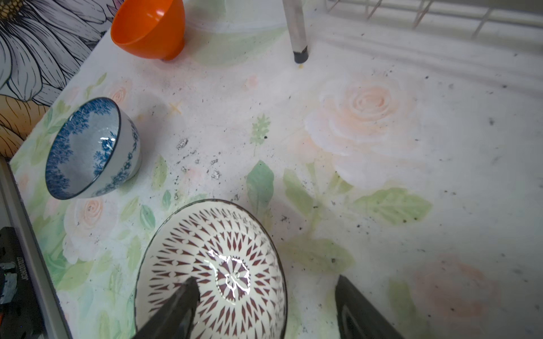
[request] So, is the white bowl at (95, 158) currently left of my fingers? True or false?
[reply] True
[request] Holding the gripper in place, would the plain orange bowl at (161, 25) need a rightward shift to come in line with it? True or false?
[reply] True
[request] Does a forward move of 8 centimetres leave the gripper's fingertips short of the white bowl at (95, 158)? True or false?
[reply] True
[request] Taking the plain orange bowl at (161, 25) as the starting point, is the white bowl at (95, 158) up or down in the frame?
[reply] Down
